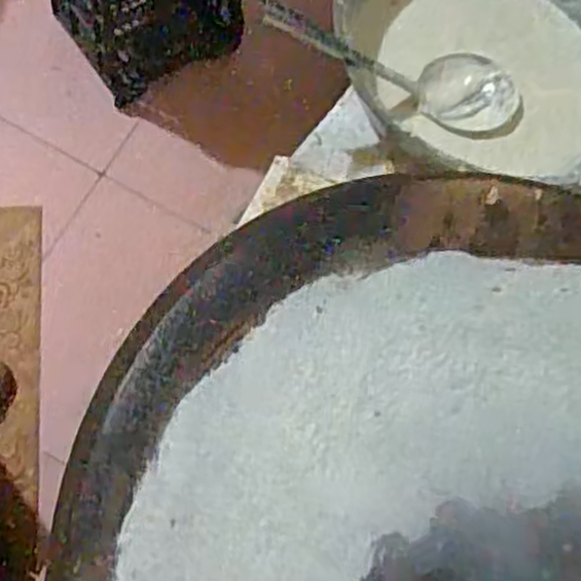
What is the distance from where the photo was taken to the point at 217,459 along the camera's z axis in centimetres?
47.2

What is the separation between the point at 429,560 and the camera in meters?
0.474

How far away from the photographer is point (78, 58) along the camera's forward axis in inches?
60.04

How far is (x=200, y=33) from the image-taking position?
1.483 meters

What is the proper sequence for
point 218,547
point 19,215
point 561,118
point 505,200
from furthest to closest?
point 19,215 → point 561,118 → point 505,200 → point 218,547

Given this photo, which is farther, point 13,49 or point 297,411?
point 13,49

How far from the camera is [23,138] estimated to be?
150.0cm

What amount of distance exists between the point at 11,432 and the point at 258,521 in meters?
0.933

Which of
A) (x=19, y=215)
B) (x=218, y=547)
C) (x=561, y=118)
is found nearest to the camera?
(x=218, y=547)

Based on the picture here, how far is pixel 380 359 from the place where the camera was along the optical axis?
20.14 inches

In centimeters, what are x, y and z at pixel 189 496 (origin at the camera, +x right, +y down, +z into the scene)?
(-6.3, 12.2, 46.4)

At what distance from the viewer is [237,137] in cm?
150.9

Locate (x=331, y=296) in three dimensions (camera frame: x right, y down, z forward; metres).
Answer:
(0.025, 0.002, 0.518)

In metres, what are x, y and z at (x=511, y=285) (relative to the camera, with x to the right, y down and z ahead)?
(0.145, -0.007, 0.540)

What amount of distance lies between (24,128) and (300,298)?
1200 millimetres

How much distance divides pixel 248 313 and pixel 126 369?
0.294 ft

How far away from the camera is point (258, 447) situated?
1.576ft

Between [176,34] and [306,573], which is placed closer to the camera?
[306,573]

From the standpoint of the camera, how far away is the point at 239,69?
149.5 centimetres

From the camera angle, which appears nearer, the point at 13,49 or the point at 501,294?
the point at 501,294

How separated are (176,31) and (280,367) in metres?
1.175

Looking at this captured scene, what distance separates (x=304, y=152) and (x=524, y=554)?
511 mm

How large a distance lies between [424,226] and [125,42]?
114.7 centimetres
